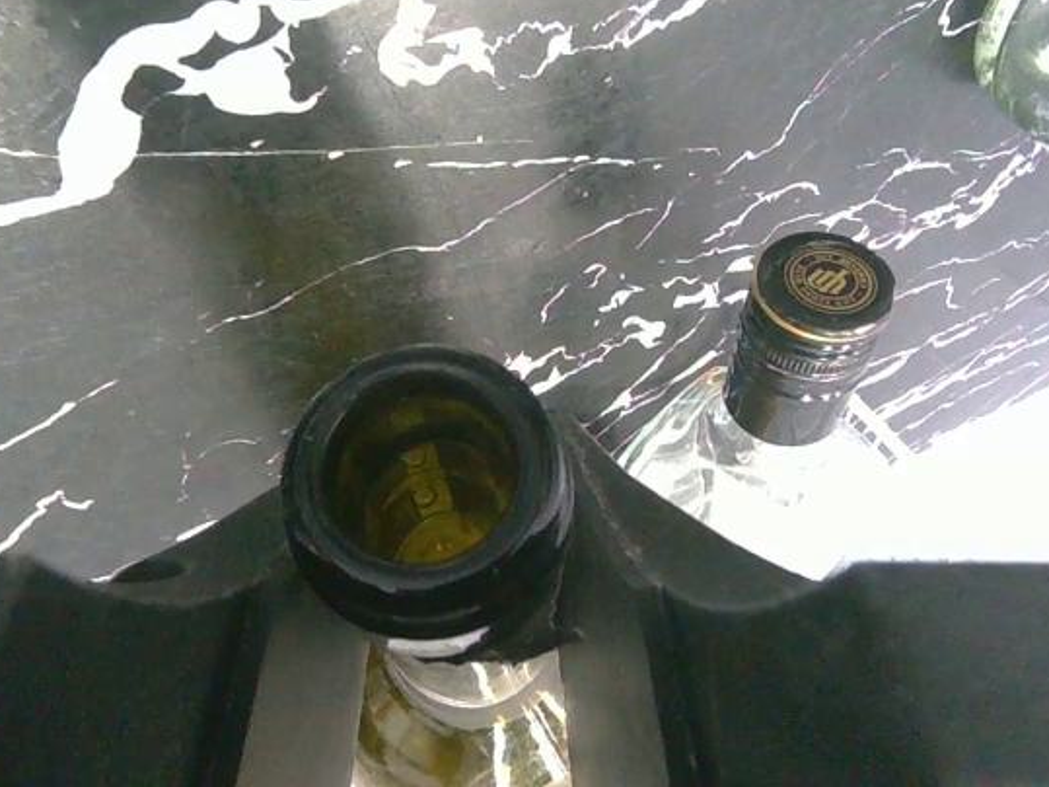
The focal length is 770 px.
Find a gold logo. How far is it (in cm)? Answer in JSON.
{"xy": [828, 279], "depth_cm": 15.7}
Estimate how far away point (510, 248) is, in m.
0.19
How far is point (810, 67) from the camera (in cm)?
18.5
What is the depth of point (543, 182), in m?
0.17
